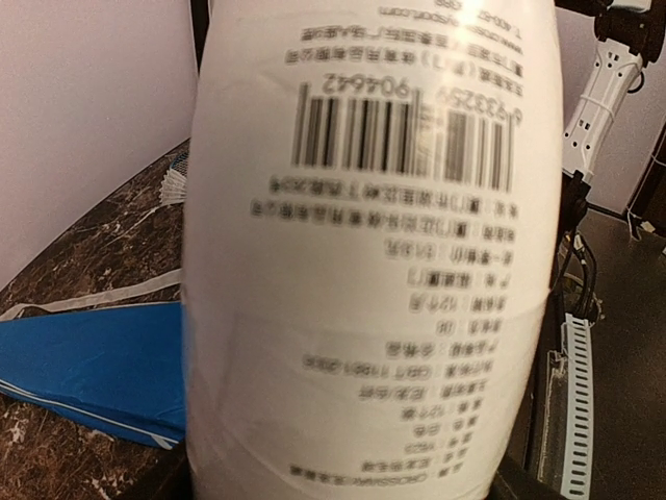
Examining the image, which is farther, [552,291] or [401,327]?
[552,291]

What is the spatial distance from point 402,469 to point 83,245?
608mm

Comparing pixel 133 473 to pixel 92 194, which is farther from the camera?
pixel 92 194

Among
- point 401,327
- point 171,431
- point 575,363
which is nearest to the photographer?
point 401,327

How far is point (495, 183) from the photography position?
0.158 ft

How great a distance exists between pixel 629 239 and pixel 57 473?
94.8 cm

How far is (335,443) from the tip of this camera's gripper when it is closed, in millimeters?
50

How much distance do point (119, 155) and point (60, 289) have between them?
12.95 inches

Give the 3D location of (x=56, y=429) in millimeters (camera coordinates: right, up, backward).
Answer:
(-292, -195, -280)

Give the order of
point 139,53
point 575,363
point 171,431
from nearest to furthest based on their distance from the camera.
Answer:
point 171,431
point 575,363
point 139,53

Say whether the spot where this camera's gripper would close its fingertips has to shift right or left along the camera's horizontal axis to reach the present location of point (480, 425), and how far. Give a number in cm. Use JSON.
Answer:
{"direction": "right", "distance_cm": 2.5}

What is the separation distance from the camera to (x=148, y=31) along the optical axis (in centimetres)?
58.3

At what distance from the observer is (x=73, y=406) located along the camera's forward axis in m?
0.275

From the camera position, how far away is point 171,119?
2.440ft

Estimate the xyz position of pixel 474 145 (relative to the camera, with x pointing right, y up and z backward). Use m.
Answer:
(0.022, 0.015, -0.047)

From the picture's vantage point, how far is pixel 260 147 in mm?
51

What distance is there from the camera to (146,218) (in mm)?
549

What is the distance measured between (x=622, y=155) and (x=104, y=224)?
98.6 cm

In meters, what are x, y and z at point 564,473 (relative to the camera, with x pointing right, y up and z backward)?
(0.241, -0.222, -0.252)

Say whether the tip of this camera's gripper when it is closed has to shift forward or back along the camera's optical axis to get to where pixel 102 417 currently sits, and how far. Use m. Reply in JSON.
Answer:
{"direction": "forward", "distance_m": 0.187}

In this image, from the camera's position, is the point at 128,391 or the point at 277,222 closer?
the point at 277,222

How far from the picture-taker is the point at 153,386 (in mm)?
307

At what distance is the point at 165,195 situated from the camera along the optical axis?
1.839 ft

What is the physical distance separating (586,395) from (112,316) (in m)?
0.561

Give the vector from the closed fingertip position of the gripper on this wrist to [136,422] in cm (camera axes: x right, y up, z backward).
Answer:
(-18.1, -10.8, -18.9)

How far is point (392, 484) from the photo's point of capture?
5.0cm

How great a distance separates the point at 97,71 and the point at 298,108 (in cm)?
70.0
